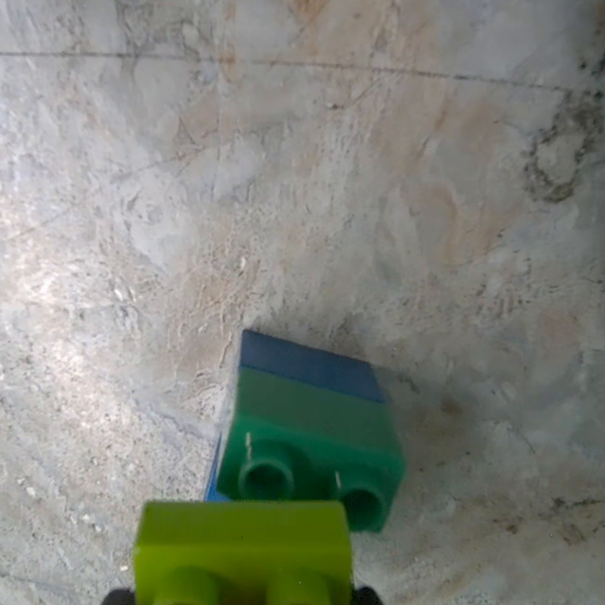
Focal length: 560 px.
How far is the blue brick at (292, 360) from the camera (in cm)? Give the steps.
Physical size ~ 3.2 cm
Edges: (239, 347), (378, 383)
Size in pixels = sqrt((378 - 239)**2 + (383 - 347)**2) = 144 px
Depth = focal length * physical size / size in pixels = 560 * 3.2 / 144 = 12.4 cm
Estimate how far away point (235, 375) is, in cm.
11.7
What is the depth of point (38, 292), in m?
0.130
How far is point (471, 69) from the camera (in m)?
0.112
